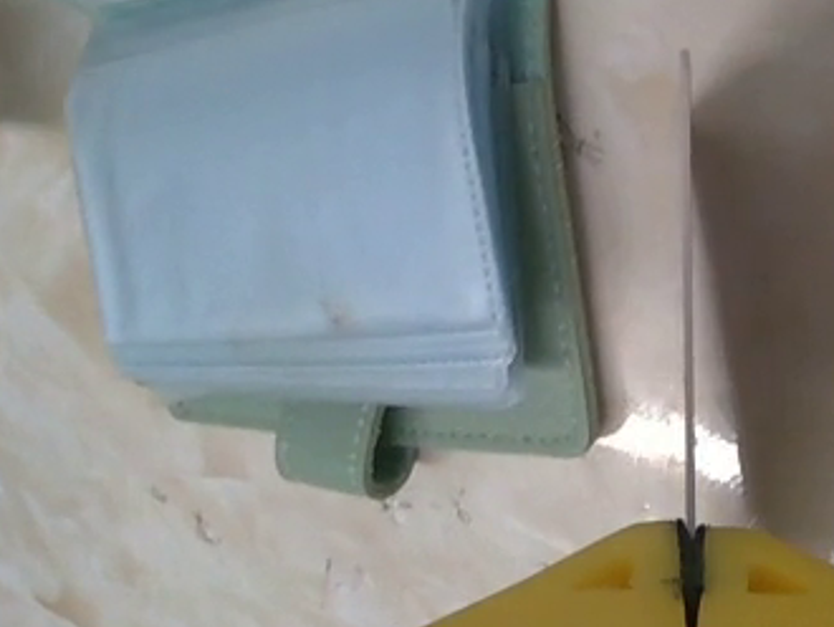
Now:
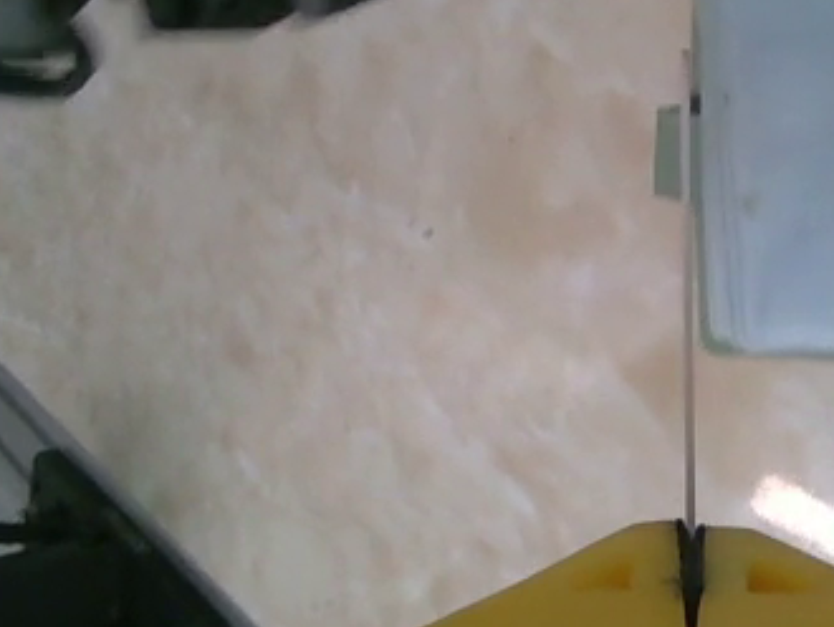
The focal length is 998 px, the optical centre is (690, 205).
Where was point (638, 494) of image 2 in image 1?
[89, 441]
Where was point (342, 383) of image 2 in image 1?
out of view
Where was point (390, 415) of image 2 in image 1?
out of view
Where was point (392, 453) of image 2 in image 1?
out of view
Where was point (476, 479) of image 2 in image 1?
out of view
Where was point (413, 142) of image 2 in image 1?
out of view
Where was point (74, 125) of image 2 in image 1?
out of view
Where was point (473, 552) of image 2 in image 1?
out of view
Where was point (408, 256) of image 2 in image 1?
out of view
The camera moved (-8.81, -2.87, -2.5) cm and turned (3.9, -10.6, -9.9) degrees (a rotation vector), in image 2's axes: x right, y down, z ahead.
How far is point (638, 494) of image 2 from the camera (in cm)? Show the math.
Same point in image 1: (89, 441)
Lens distortion: too large to triangulate
Depth by eye ≈ 26.6 cm
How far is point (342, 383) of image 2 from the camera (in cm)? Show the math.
Same point in image 1: out of view, so can't triangulate
Depth by eye ≈ 35.3 cm
